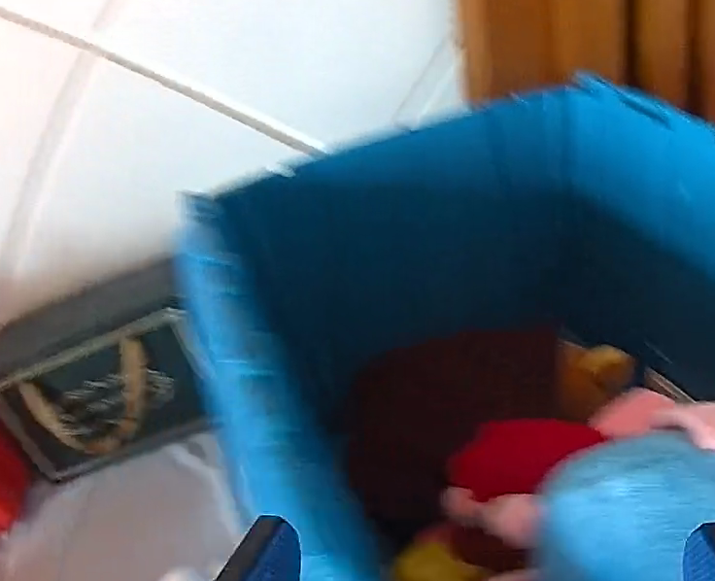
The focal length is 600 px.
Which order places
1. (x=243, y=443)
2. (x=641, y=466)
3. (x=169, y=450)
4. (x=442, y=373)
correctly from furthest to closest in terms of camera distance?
(x=169, y=450)
(x=442, y=373)
(x=243, y=443)
(x=641, y=466)

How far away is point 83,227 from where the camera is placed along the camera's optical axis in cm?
69.8

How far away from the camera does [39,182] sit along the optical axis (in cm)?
65.0

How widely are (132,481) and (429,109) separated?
0.619 meters

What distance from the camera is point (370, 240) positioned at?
0.547m

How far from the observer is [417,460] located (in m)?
0.455

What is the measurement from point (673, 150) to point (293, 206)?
12.95 inches

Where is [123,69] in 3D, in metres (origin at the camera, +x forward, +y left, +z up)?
(0.637, 0.284, 0.262)

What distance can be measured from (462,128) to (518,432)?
0.299 metres

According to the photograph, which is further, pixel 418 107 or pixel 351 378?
pixel 418 107

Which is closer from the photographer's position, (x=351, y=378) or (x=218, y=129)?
(x=351, y=378)

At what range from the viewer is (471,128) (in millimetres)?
532

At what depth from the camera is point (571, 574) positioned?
17.6cm

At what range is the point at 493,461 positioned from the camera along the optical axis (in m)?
0.332

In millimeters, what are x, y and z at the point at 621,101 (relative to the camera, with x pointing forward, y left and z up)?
(497, -234, 182)

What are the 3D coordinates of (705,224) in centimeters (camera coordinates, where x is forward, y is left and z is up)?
(43.6, -28.5, 6.2)

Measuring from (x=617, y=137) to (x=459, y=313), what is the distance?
0.784ft

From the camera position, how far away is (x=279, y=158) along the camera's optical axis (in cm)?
77.0

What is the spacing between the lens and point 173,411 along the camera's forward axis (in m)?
0.665

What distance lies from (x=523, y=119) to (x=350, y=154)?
17.2 cm

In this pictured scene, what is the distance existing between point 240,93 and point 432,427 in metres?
0.477

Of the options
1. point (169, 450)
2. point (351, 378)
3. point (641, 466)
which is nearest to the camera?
point (641, 466)

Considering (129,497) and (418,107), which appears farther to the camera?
(418,107)
